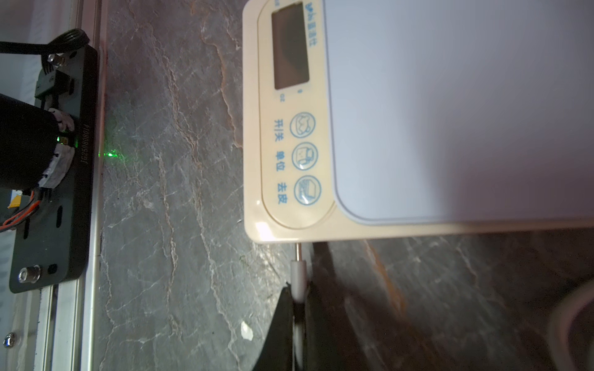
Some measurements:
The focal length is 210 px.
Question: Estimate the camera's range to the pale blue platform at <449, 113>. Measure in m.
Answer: about 0.071 meters

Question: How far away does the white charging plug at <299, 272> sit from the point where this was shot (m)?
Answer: about 0.089 meters

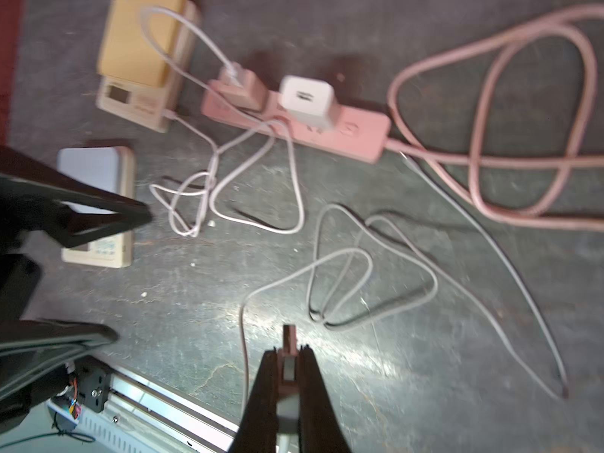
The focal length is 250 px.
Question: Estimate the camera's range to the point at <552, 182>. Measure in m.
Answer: about 0.259 meters

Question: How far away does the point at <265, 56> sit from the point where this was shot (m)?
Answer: about 0.331 meters

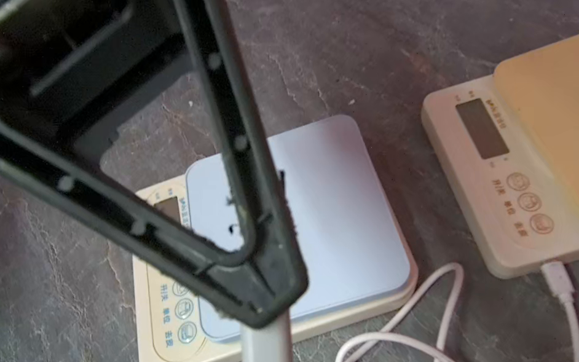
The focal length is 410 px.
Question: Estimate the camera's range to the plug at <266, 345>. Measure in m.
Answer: about 0.081 meters

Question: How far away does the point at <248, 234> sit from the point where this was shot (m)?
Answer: about 0.080 meters

